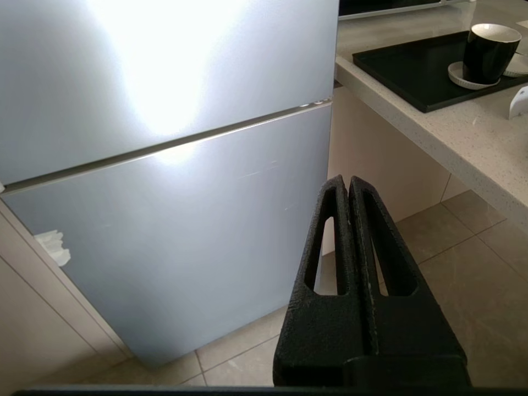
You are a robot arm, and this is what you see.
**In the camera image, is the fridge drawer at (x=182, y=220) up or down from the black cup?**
down

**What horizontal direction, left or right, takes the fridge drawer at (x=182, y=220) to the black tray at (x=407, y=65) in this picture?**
right

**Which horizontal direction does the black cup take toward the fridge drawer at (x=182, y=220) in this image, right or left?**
left

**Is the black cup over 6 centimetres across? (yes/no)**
yes

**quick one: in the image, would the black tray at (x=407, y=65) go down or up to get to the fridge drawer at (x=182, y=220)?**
down

